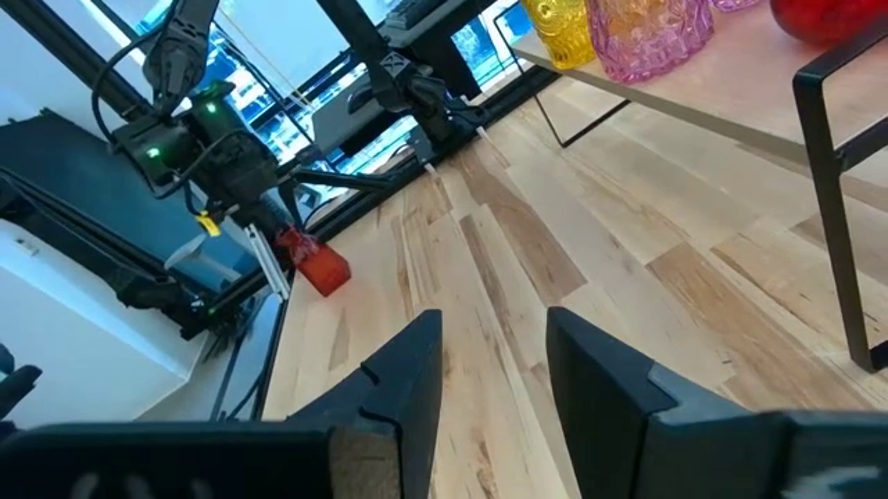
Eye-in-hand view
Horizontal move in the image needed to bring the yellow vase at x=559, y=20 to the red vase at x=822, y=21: right.
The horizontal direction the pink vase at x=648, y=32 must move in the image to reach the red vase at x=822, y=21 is right.
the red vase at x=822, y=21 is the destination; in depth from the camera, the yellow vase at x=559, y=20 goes closer
